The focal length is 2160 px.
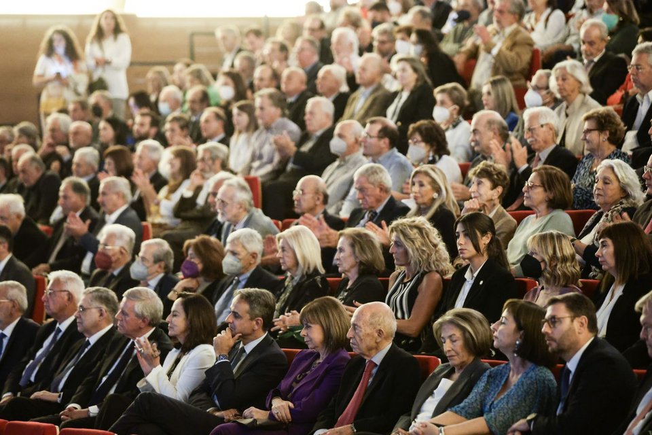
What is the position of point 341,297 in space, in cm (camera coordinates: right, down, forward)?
(7, 36, 970)

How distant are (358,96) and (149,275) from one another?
3.81m

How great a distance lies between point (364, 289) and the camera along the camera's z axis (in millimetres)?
9568

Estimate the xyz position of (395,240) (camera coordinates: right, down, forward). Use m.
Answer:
(0.30, 0.10, 9.27)

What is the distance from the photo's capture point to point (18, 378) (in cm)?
1121

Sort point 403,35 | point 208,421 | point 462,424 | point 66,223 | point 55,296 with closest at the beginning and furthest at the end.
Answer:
1. point 462,424
2. point 208,421
3. point 55,296
4. point 66,223
5. point 403,35

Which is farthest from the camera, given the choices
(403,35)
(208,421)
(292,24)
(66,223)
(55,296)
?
(292,24)

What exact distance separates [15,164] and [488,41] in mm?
4260

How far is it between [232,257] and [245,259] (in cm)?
7

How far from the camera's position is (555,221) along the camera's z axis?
947 centimetres

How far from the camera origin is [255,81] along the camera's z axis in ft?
57.7

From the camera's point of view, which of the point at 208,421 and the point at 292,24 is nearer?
the point at 208,421

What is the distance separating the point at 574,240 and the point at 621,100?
4142 mm

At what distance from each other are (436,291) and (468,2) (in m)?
8.33

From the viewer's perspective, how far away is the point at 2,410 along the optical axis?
32.8 feet

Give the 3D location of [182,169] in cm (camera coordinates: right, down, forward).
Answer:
(-96, -32, 1441)

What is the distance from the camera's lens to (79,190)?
14224 mm

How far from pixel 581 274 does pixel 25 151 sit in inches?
341

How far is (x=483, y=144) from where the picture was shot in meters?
11.6

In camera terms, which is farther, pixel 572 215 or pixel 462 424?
pixel 572 215

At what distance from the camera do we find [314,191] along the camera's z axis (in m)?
11.7

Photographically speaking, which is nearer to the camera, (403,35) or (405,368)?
(405,368)

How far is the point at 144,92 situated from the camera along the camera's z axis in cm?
1915
